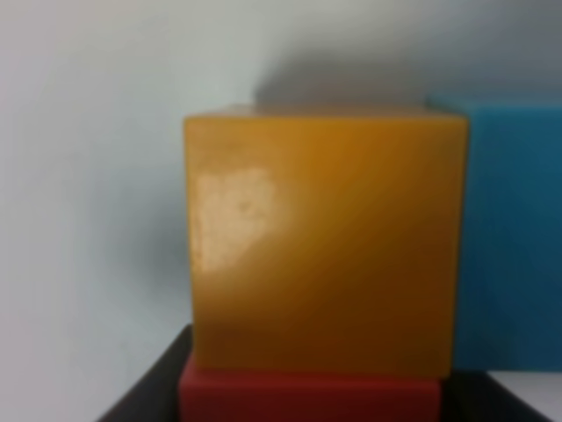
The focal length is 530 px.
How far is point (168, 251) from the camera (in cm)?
14.5
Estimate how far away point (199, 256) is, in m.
0.083
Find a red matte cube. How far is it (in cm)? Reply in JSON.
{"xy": [213, 396], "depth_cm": 8.4}
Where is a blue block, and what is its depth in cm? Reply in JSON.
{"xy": [507, 330], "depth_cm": 8.4}
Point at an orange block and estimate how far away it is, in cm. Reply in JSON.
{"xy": [325, 217], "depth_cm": 7.9}
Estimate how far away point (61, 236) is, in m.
0.149
